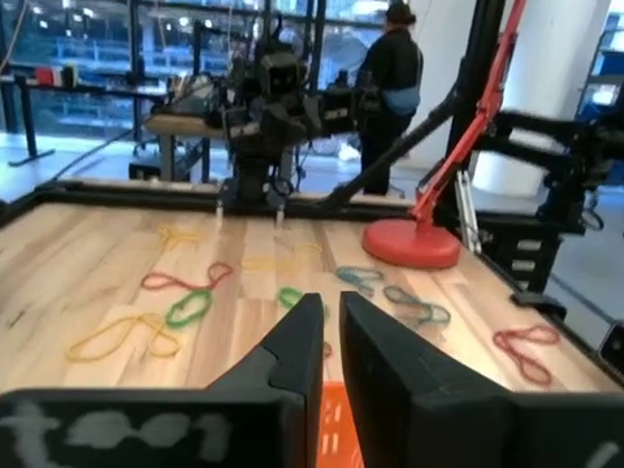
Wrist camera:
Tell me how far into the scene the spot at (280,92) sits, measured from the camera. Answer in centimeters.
57.8 centimeters
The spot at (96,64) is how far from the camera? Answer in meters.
4.213 meters
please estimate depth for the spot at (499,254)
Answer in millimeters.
838 millimeters
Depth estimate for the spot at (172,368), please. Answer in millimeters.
358 millimeters
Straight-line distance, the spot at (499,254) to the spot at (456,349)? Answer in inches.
18.5 inches
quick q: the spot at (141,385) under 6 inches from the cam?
no
